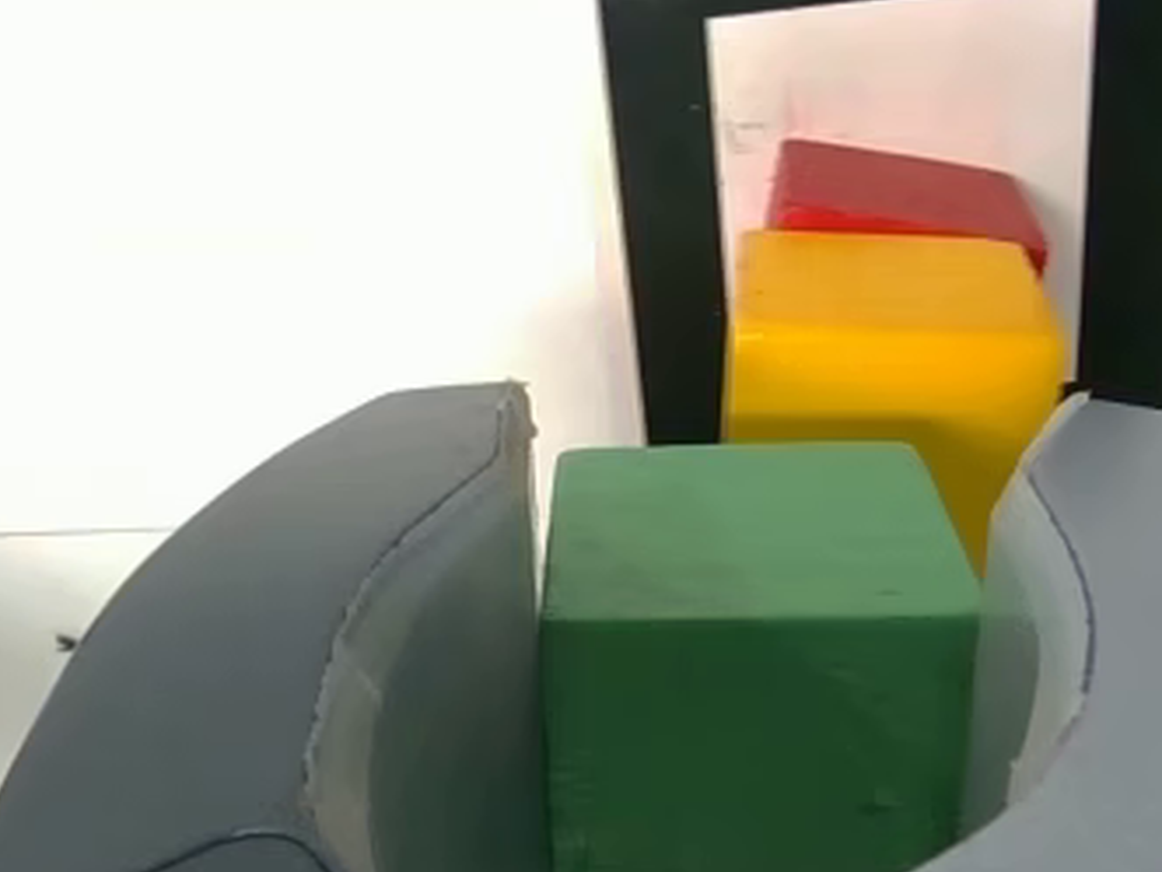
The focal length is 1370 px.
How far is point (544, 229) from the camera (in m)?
0.249
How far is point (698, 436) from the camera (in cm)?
26.4
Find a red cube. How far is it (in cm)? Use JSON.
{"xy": [915, 197], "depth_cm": 21.3}
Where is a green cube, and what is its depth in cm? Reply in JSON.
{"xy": [761, 681], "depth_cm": 11.9}
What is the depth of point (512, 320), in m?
0.259
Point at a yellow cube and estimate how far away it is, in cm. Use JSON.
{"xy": [894, 362], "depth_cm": 16.9}
